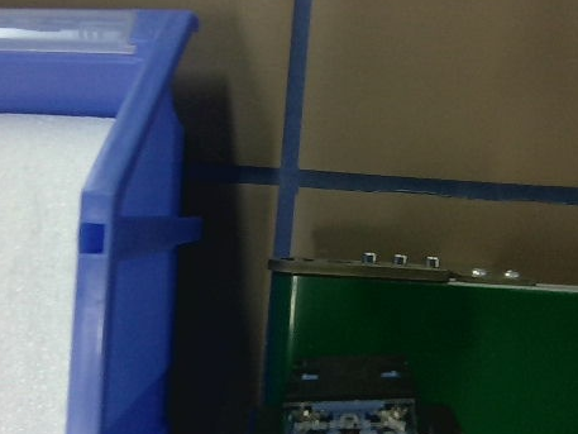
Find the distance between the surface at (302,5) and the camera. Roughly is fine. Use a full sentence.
The surface at (302,5) lies at roughly 12 inches from the camera.
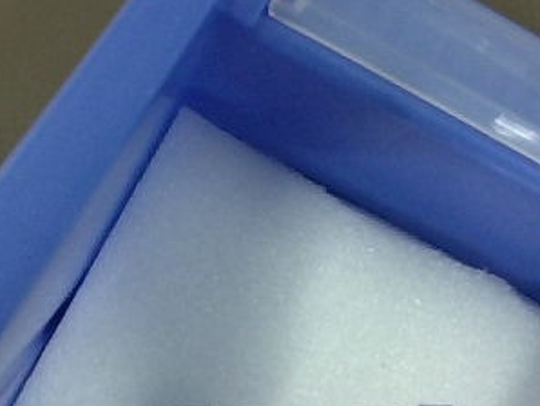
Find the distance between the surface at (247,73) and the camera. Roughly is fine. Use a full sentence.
The surface at (247,73) lies at roughly 7 inches from the camera.
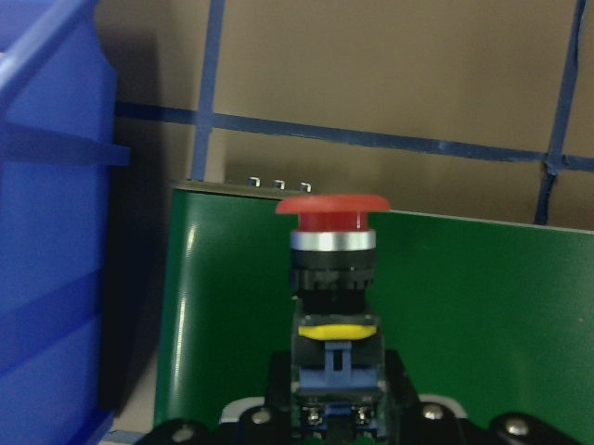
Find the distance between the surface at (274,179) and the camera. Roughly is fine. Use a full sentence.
The surface at (274,179) lies at roughly 11 inches from the camera.
